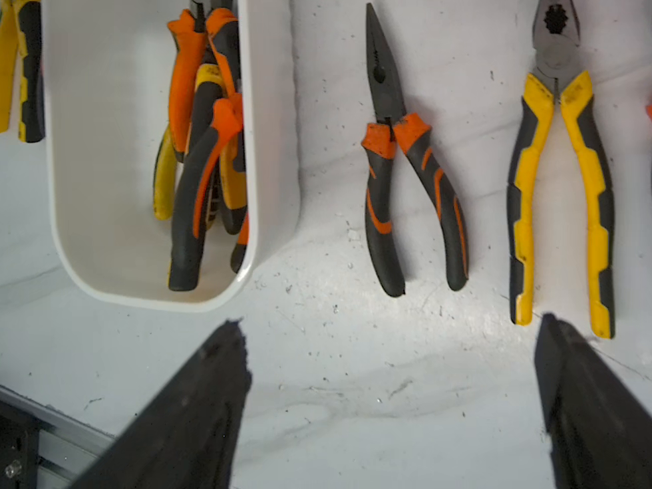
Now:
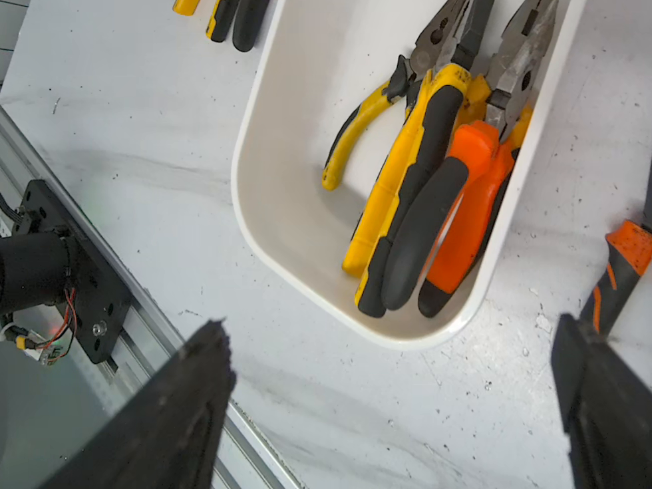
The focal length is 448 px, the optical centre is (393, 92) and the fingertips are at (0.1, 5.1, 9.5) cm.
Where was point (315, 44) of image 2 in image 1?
[104, 99]
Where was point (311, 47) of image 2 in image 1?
[100, 103]
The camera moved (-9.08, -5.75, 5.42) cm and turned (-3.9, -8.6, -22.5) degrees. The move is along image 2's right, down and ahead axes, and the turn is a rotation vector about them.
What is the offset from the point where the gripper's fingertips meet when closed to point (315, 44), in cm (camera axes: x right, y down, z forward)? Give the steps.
Same point in image 1: (104, 99)
Lens distortion: small
Corrected for the turn = (104, 99) rotated by (3.9, 8.6, 22.5) degrees = (211, -21)
Parallax in x = 211 - 315 = -104 px
Pixels from centre = 211 - 393 = -182 px
Depth = (focal length * move right - pixels from centre * move ahead) / parallax = (448 * (-9.08) - (-182) * 5.42) / (-104) = (-4067.84 - (-986.44)) / (-104) = -3081.4 / (-104) = 29.6 cm
Right of the camera ~ -5.2 cm
Down from the camera ~ -3.0 cm
From the fingertips = (right, down, depth) - fingertips = (-5.2, -3.0, 29.6) - (0.1, 5.1, 9.5) = (-5.3, -8.1, 20.1) cm
Would the fingertips close on that exact spot? no
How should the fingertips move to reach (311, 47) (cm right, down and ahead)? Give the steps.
Same point in image 1: (100, 103)
Lens distortion: small
Corrected for the turn = (100, 103) rotated by (3.9, 8.6, 22.5) degrees = (207, -19)
Parallax in x = 207 - 311 = -104 px
Pixels from centre = 207 - 393 = -186 px
Depth = (focal length * move right - pixels from centre * move ahead) / parallax = (448 * (-9.08) - (-186) * 5.42) / (-104) = (-4067.84 - (-1008.12)) / (-104) = -3059.72 / (-104) = 29.4 cm
Right of the camera ~ -5.4 cm
Down from the camera ~ -2.7 cm
From the fingertips = (right, down, depth) - fingertips = (-5.4, -2.7, 29.4) - (0.1, 5.1, 9.5) = (-5.5, -7.8, 19.9) cm
Would the fingertips close on that exact spot? no
